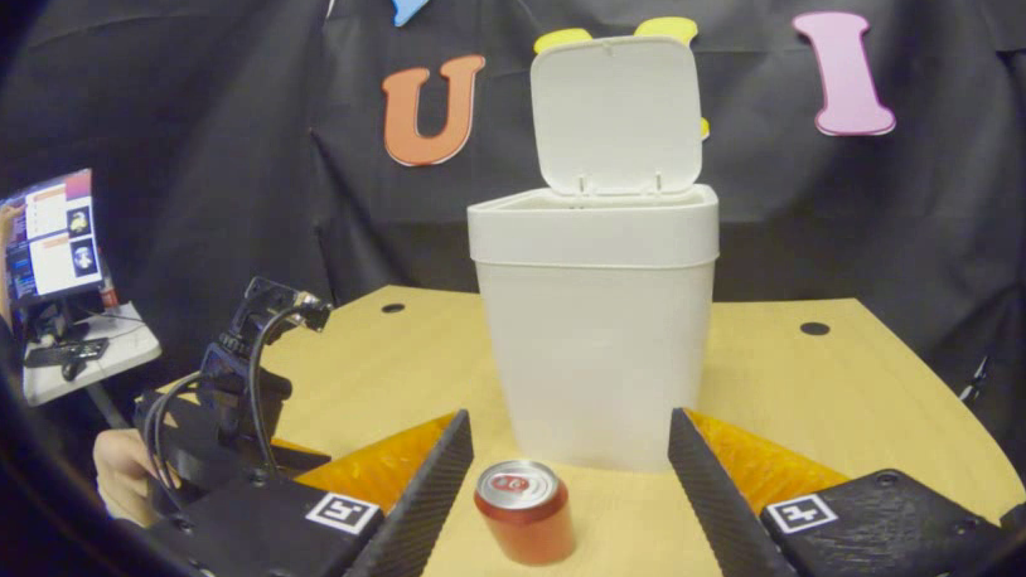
**Teleop here, how wide is the white desktop garbage bin at (x=591, y=245) so I can set the jaws? No need to be exact. Spell it out.**
eighteen centimetres

**When you look at this photo, can you tell me which of the two, the can at (x=518, y=497) or the white desktop garbage bin at (x=591, y=245), is positioned farther away from the camera that took it?**
the white desktop garbage bin

